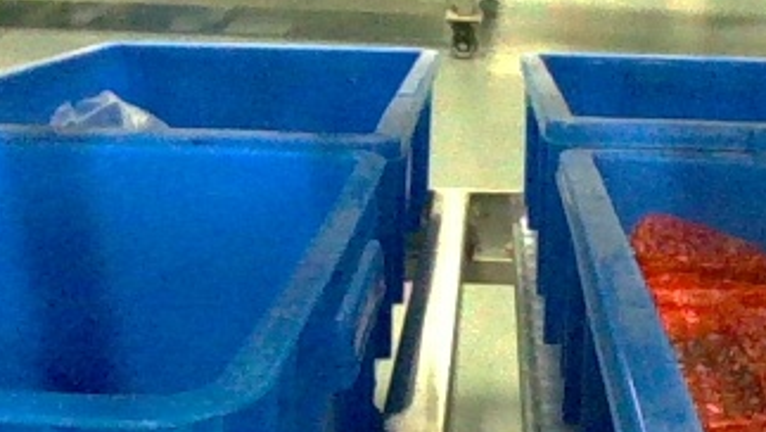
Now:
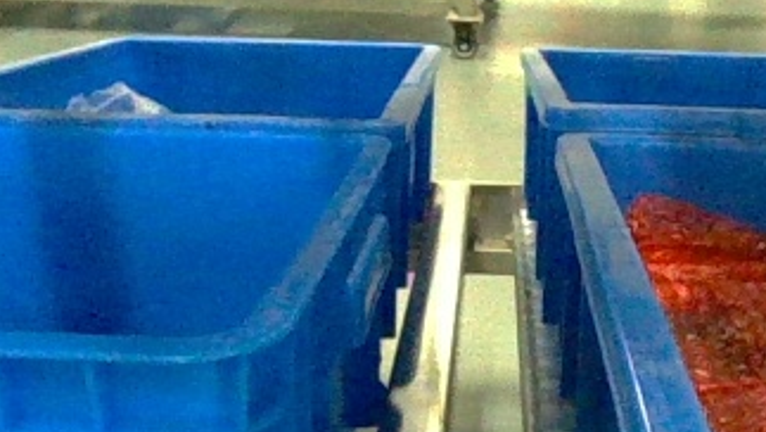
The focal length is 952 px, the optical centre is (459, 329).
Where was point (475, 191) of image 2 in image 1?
[474, 198]
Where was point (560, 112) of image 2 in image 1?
[563, 126]
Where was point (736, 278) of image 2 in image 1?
[747, 303]
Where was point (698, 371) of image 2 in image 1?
[709, 406]
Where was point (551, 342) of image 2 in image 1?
[553, 363]
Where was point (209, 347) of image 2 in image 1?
[181, 409]
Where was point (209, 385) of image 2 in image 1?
out of view
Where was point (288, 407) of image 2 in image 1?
out of view
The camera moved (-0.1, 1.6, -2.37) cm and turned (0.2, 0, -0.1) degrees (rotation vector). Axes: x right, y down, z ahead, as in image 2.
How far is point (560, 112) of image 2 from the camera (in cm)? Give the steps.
Match in image 1: (563, 126)
Lens distortion: small
Corrected for the turn = (563, 126) rotated by (-0.2, 0, 0.1) degrees = (563, 130)
Disparity in y = 130 - 112 = 18 px
Pixels from centre = 130 - 329 = -199 px
Depth = (focal length * move down - pixels from centre * move ahead) / disparity = (952 * 1.6 - (-199) * (-2.37)) / 18 = (1523.2 - 471.63) / 18 = 1051.57 / 18 = 58.4 cm
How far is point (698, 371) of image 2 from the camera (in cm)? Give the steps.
Match in image 1: (709, 406)
Lens distortion: small
Corrected for the turn = (709, 406) rotated by (-0.2, 0, 0.1) degrees = (709, 410)
Disparity in y = 410 - 371 = 39 px
Pixels from centre = 410 - 329 = 81 px
Depth = (focal length * move down - pixels from centre * move ahead) / disparity = (952 * 1.6 - 81 * (-2.37)) / 39 = (1523.2 - (-191.97)) / 39 = 1715.17 / 39 = 44.0 cm
